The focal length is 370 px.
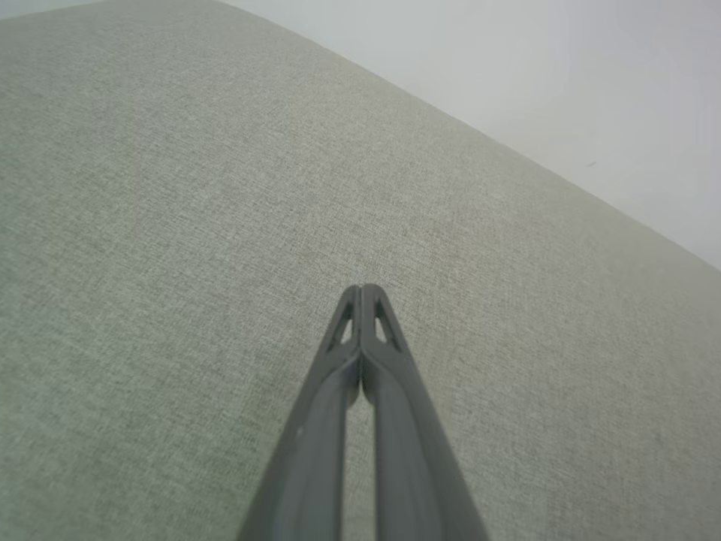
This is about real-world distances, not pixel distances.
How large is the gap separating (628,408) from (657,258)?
0.223 metres

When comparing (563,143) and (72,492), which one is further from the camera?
(563,143)

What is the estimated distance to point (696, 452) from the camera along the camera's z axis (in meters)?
0.199

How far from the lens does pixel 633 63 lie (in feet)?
1.605

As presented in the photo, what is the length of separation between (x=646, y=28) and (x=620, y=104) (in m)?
0.094

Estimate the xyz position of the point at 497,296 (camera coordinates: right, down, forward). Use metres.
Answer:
(0.081, 0.016, 0.215)

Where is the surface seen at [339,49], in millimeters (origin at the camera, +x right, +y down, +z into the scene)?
(-30, -332, 558)

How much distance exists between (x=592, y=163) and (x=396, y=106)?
39.7 centimetres

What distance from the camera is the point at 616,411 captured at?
0.642 ft

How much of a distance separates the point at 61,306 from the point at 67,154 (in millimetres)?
87

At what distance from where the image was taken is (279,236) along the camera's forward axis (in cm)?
18.4

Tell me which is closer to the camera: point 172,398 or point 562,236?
point 172,398

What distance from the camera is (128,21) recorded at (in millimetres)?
286

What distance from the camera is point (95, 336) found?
13.0cm

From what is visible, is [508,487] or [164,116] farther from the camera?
[164,116]

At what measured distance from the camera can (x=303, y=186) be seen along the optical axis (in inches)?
8.38

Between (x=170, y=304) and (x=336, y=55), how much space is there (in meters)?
0.366

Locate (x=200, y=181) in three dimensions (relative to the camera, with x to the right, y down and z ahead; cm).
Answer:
(-8.3, -4.6, 18.9)

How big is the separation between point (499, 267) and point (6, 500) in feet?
0.805

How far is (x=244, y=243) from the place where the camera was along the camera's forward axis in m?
0.175

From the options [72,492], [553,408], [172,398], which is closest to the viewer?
[72,492]

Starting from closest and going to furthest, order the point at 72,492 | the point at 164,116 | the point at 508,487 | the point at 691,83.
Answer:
1. the point at 72,492
2. the point at 508,487
3. the point at 164,116
4. the point at 691,83

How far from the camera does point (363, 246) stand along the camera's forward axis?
20.0 cm
